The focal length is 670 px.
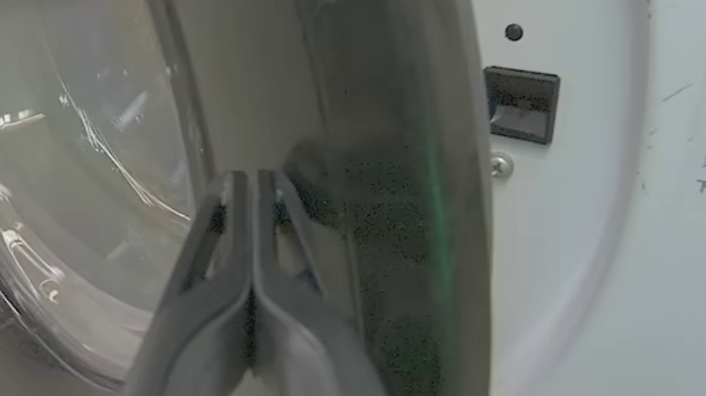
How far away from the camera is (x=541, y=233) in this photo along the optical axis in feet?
0.772

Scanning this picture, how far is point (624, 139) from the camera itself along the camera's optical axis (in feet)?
0.680

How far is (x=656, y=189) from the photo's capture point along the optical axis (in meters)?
0.207

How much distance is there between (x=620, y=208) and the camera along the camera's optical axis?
0.712 feet

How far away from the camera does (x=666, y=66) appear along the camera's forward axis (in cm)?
19.2

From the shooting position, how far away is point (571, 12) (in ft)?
0.649

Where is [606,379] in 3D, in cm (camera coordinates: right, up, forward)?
(7.9, -5.7, 23.6)

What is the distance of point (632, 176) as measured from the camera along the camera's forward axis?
210mm

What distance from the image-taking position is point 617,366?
232 millimetres

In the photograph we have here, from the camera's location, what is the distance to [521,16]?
20.6 cm
